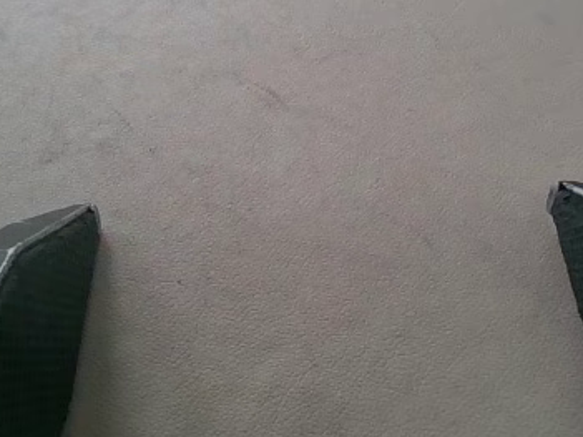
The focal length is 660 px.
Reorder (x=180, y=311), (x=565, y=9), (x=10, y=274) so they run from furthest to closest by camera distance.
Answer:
(x=565, y=9), (x=180, y=311), (x=10, y=274)

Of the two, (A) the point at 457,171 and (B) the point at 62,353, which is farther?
(A) the point at 457,171

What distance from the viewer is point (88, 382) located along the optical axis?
0.086m

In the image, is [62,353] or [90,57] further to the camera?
[90,57]

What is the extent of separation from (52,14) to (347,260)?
0.075 metres

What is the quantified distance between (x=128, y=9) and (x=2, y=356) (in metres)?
0.080

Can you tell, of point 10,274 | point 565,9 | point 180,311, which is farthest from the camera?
point 565,9

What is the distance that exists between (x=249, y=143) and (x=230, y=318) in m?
0.031

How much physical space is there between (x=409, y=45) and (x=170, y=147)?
0.053 m

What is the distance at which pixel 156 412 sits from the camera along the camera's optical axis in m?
0.091

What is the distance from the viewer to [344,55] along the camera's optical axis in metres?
0.120

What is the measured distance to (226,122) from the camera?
11.1 centimetres

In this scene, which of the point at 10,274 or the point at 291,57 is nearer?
the point at 10,274

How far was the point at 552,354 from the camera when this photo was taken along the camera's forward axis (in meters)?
0.099

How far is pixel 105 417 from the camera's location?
8.4 cm

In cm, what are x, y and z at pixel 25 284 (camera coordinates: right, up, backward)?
(-3.0, -0.8, -7.4)

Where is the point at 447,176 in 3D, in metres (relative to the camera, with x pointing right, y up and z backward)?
(0.027, 0.007, -0.115)

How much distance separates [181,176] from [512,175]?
58 mm

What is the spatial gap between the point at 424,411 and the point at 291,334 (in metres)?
0.021

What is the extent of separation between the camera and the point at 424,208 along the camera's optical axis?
4.38 inches

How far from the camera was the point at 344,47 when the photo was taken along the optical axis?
12.1cm

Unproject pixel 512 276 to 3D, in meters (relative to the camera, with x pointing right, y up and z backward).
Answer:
(0.035, -0.009, -0.105)

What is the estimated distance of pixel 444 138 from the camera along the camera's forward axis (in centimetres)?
12.0
